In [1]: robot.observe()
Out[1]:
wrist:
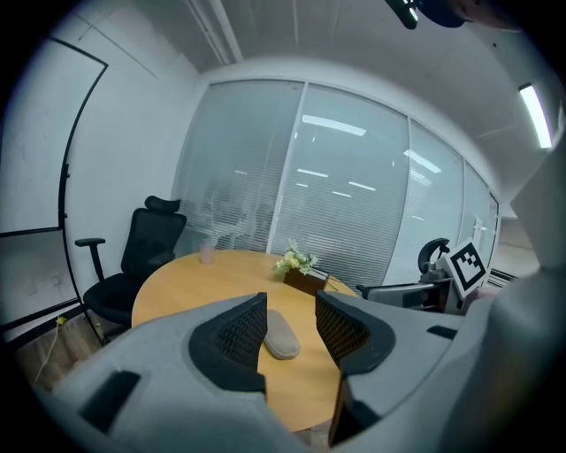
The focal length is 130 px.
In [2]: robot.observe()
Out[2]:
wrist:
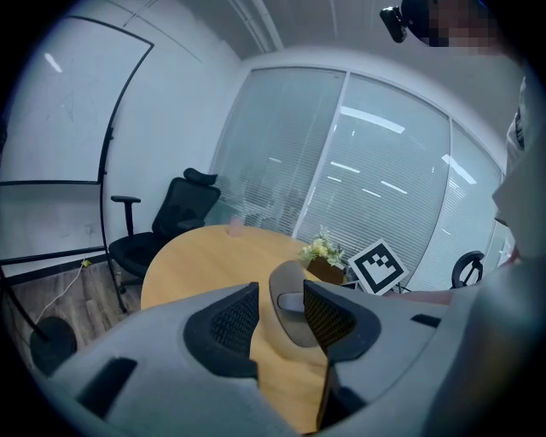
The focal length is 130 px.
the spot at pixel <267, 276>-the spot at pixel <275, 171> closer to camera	The spot at pixel <267, 276>
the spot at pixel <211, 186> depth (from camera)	108.8 cm
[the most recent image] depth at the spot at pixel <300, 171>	95.2 cm
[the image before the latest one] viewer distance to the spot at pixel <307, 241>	102.0 cm
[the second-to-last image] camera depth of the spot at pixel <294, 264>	60.9 cm
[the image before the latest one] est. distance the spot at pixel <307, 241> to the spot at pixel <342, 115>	113.5 cm
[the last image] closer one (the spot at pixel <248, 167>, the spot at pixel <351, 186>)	The spot at pixel <351, 186>
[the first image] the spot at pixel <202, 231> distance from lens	108.1 cm
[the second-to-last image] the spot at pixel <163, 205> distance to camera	90.4 cm
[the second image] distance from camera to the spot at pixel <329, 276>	50.0 cm
